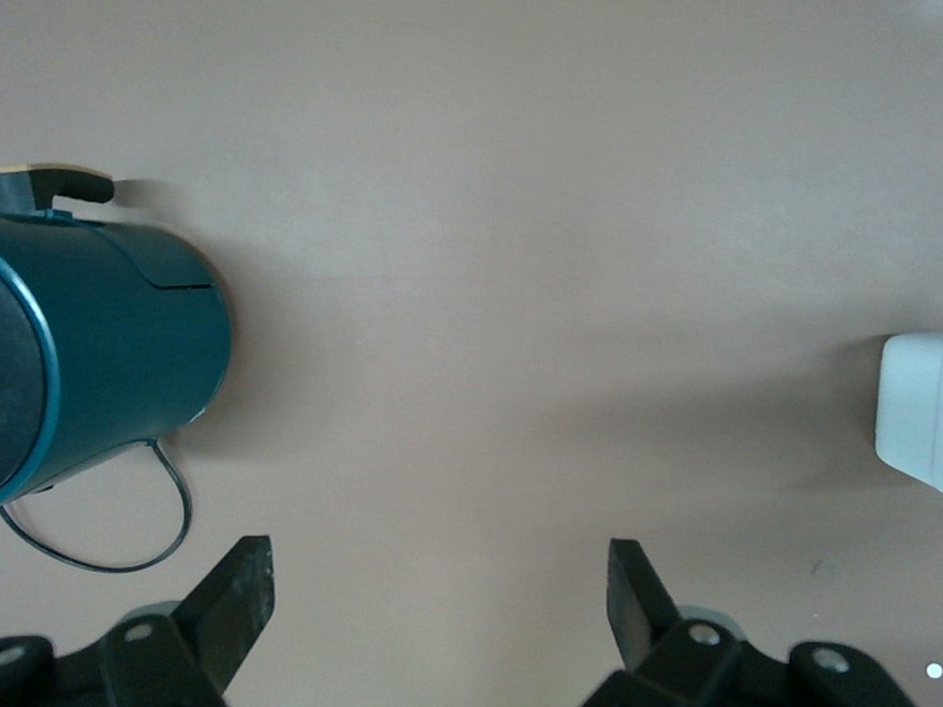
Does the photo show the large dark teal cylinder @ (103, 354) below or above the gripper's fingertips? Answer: Above.
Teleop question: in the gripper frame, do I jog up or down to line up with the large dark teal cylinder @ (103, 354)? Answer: Up.
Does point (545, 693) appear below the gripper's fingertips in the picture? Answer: Yes.
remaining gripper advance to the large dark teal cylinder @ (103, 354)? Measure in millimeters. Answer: About 256 mm.
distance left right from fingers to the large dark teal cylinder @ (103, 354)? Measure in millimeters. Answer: 263 mm to the left.
